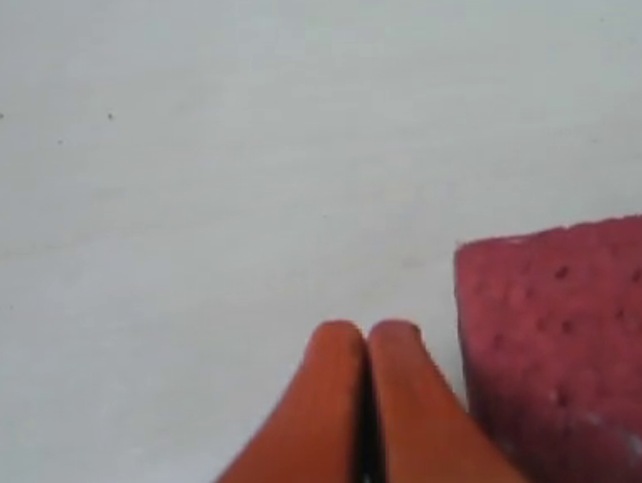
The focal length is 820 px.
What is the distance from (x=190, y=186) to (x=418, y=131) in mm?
51

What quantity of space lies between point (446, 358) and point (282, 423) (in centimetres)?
7.5

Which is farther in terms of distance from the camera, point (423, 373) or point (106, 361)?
point (106, 361)

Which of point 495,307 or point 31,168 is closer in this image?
point 495,307

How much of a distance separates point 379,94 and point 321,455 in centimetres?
11.4

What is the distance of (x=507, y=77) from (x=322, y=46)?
0.04 metres

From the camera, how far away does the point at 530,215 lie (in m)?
0.17

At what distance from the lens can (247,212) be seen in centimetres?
17.7

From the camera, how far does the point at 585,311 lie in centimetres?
10.6

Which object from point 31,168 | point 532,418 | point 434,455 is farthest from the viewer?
point 31,168

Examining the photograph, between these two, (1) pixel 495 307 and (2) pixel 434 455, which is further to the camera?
(1) pixel 495 307

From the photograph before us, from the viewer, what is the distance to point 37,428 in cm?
16.7

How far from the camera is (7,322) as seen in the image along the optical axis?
0.18 meters

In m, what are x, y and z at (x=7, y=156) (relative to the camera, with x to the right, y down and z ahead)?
(-0.072, -0.020, 0.192)

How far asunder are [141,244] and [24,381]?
3.5 centimetres

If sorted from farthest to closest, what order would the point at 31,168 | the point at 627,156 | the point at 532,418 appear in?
the point at 31,168 → the point at 627,156 → the point at 532,418

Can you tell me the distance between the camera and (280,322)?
0.547ft

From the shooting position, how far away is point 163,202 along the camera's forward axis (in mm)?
181

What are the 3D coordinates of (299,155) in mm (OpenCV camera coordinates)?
(-5, -19, 180)

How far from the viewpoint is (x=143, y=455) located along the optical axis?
162 mm

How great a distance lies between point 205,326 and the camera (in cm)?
16.9

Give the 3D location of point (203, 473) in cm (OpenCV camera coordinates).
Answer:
(-2.1, 4.2, 15.8)
